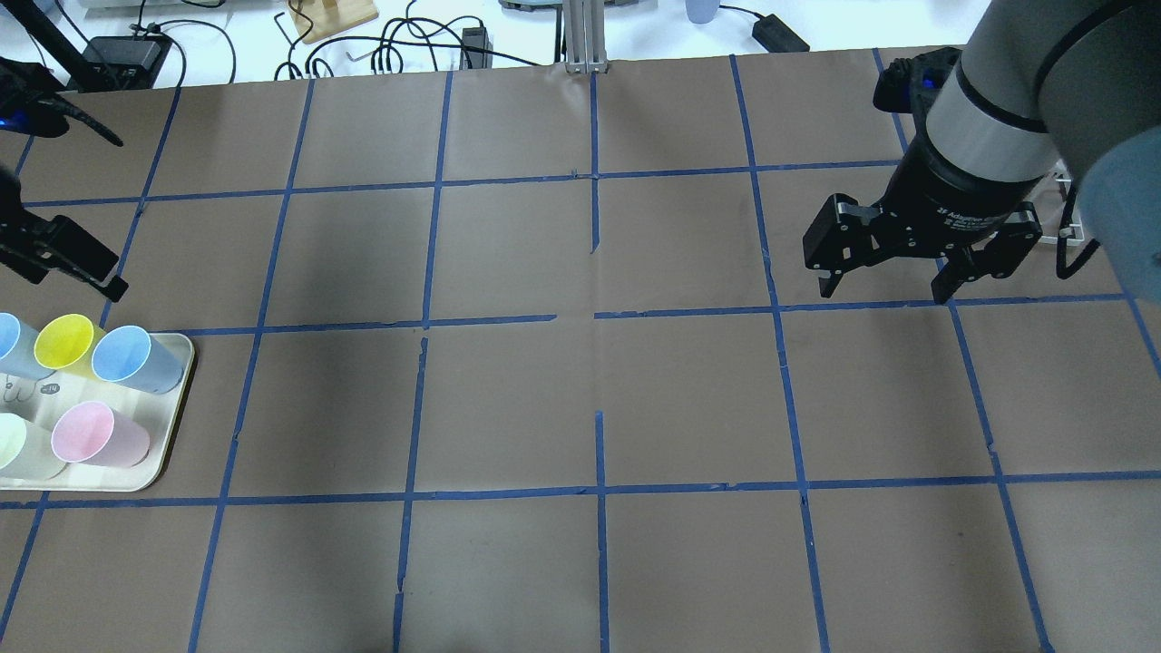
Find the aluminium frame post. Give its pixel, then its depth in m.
(585, 20), 0.973 m
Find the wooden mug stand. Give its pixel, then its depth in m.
(326, 16), 1.260 m
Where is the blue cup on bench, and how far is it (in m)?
(700, 12), 1.190 m
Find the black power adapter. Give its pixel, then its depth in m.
(110, 63), 1.228 m
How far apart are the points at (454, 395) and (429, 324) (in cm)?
11.7
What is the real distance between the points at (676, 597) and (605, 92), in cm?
77.0
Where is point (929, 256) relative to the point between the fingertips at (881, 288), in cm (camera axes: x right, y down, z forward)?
0.5, -2.0, -6.4
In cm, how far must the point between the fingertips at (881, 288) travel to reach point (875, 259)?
7.3
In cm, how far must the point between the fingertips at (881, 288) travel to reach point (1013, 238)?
10.5
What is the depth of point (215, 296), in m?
0.936
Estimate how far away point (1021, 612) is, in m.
0.708
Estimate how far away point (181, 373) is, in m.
0.872
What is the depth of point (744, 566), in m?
0.741
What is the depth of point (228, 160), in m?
1.038
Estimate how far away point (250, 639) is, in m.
0.738
